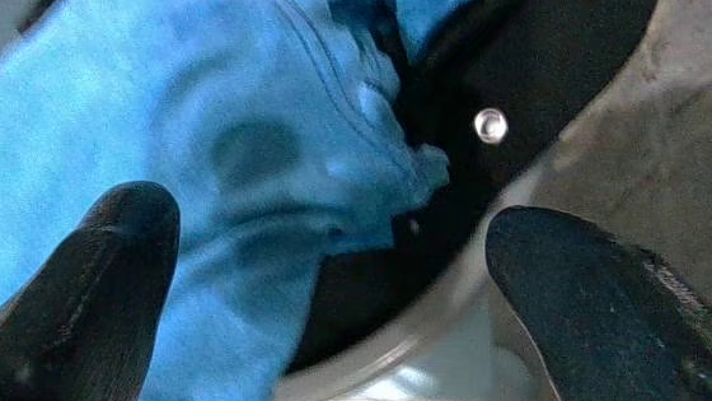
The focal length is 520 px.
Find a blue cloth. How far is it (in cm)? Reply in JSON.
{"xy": [207, 64], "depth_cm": 17.6}
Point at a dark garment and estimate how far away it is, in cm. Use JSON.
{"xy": [535, 49], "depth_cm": 21.1}
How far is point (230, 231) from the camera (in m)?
0.16
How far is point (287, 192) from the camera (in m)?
0.17
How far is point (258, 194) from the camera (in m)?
0.17
